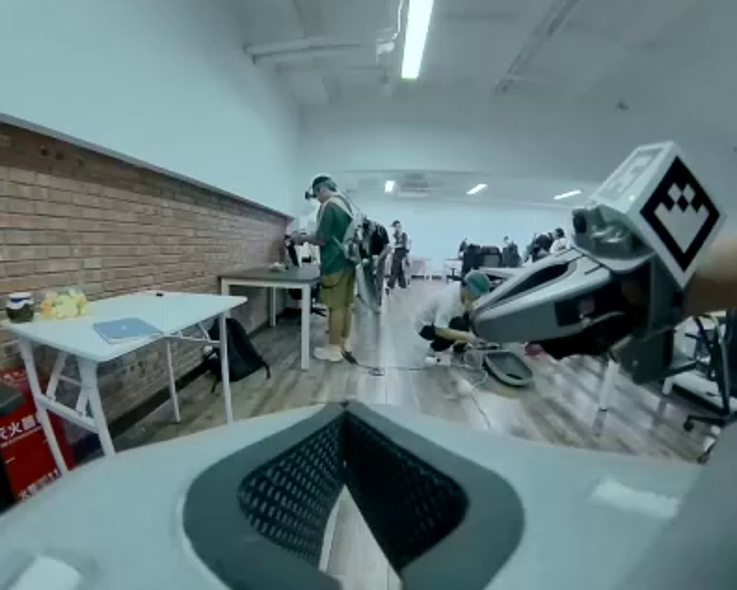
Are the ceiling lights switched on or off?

The ceiling lights are switched on.

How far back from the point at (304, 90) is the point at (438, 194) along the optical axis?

1.78 meters

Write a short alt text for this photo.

Gripper view of people working in a brick-walled room

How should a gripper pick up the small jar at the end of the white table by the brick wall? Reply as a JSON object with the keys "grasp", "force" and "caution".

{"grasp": "close the jaws around the sides of the jar", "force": "gentle but firm", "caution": "keep it upright and avoid knocking the yellow pile beside it"}

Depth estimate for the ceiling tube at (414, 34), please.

1.80 meters

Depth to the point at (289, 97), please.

3.04 meters

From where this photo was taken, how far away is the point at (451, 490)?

0.07 meters

